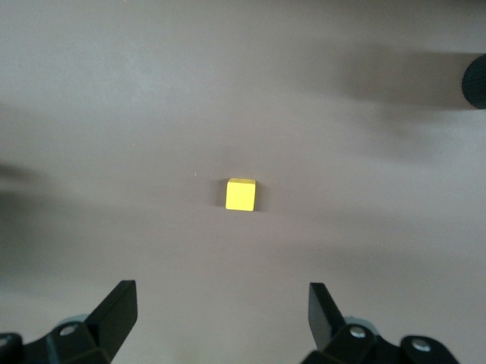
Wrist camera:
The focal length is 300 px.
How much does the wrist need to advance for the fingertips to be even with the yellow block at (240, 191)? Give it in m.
Still 0.354 metres.

